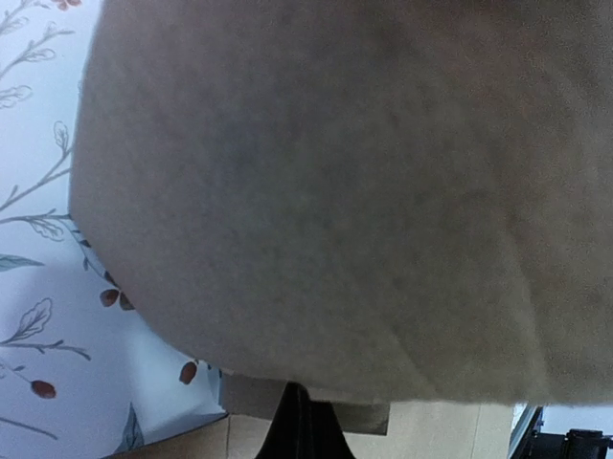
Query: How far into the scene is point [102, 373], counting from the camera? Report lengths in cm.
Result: Looks like 8.1cm.
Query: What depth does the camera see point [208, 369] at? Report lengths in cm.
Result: The camera is 10.3cm from point [208, 369].
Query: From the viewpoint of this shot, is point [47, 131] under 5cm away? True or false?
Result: false
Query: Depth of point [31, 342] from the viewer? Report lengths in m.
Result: Approximately 0.068m.
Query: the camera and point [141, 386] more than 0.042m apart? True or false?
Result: true
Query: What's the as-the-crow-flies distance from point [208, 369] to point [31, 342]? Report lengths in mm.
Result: Approximately 61mm.
